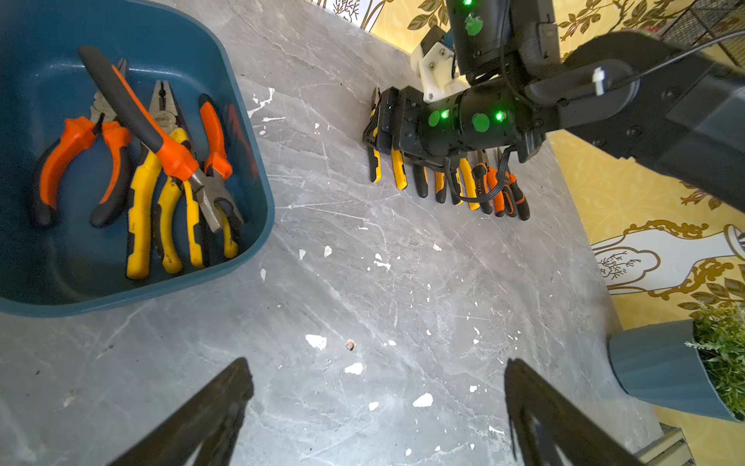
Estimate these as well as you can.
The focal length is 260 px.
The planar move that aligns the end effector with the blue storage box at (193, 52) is 7 inches left and 5 inches up.
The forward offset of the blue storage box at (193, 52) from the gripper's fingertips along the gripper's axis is 10 inches.
